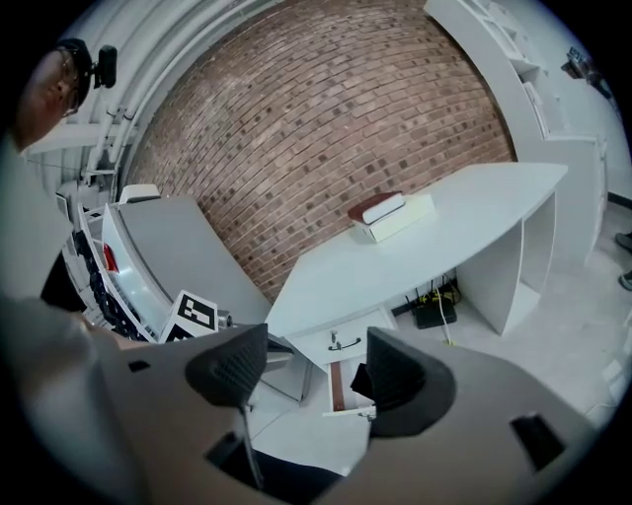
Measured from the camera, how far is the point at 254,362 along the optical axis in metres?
0.074

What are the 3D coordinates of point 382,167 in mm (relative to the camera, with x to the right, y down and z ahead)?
(330, -450, 675)

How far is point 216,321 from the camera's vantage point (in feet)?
0.551

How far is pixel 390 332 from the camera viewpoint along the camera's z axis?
7.4cm

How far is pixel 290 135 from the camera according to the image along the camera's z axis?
0.656m

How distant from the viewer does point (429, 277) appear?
0.792ft

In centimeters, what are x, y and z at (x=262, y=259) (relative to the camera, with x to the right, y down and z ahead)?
(-38.5, 4.2, 97.0)

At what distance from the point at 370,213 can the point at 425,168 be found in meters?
0.576

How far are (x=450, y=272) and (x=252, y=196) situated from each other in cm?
129.9

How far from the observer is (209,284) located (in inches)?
26.41

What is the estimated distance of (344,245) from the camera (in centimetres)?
64.8

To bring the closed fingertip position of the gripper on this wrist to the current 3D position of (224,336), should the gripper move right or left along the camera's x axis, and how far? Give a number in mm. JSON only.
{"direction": "left", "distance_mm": 41}

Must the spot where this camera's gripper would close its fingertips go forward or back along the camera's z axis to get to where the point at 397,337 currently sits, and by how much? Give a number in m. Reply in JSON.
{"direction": "back", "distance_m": 0.042}

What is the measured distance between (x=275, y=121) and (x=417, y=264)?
926 mm

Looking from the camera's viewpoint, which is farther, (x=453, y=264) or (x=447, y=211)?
(x=447, y=211)

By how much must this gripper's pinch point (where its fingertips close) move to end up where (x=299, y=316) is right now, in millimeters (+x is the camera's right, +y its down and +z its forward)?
(-45, 115, 275)

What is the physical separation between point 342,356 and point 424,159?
100.6 cm

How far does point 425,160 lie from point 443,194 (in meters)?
0.306

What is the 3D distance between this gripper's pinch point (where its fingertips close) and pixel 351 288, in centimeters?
27.0

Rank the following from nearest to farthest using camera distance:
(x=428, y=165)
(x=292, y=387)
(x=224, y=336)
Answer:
1. (x=224, y=336)
2. (x=428, y=165)
3. (x=292, y=387)

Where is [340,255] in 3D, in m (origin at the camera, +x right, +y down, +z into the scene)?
(0.082, 0.009, 0.572)

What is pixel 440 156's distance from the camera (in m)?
0.598

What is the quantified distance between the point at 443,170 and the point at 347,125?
23.07 inches

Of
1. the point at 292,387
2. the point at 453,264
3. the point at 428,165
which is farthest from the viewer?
the point at 292,387

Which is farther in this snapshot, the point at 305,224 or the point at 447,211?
the point at 305,224

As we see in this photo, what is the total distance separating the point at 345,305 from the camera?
12.61 inches
